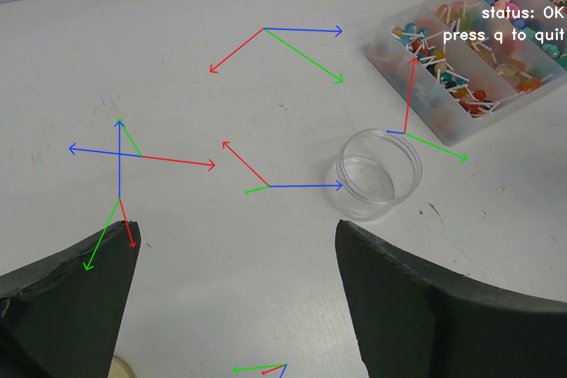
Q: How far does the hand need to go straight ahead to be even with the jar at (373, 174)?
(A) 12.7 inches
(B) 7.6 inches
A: B
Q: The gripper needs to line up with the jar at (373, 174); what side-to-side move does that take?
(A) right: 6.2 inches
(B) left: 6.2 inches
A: A
